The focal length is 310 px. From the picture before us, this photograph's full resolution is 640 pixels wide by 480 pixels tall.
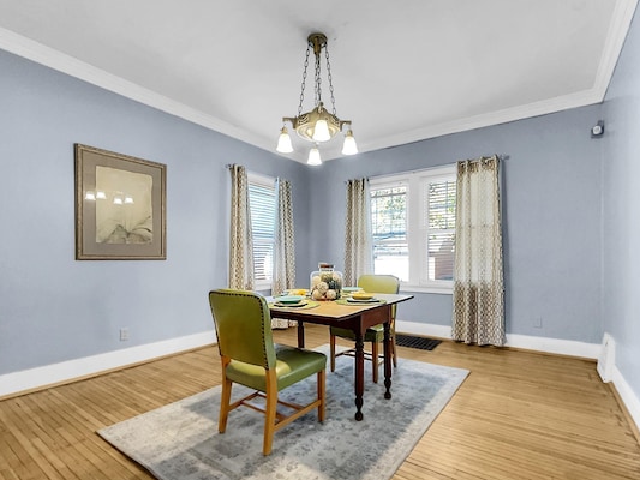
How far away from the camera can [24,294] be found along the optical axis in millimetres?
2710

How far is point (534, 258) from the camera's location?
3.51m

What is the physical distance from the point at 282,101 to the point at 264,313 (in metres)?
2.79

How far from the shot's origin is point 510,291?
3.64m

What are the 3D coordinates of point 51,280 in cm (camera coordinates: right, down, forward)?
(-232, 35, 285)

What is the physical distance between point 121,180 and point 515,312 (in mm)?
4577

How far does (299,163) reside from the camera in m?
5.51

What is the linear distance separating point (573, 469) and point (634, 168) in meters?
1.91

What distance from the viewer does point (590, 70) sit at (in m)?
2.83

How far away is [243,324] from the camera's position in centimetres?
174

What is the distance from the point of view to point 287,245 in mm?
5050

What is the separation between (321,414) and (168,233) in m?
2.69

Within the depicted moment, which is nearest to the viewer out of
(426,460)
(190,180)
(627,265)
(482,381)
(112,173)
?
(426,460)

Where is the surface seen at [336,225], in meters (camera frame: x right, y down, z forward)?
(0.30, -0.24, 5.22)

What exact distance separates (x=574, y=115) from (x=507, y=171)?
0.82m

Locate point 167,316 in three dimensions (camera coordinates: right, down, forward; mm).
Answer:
(-1711, 870, 3636)

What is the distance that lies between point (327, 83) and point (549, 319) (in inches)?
139

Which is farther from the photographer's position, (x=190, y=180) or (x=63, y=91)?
(x=190, y=180)

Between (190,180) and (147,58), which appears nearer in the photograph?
(147,58)

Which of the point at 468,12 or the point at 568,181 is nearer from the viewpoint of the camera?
the point at 468,12

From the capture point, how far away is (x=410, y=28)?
2.40 metres

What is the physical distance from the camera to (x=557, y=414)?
81.8 inches

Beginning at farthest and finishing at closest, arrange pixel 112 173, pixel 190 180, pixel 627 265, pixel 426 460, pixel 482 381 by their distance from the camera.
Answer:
pixel 190 180 → pixel 112 173 → pixel 482 381 → pixel 627 265 → pixel 426 460
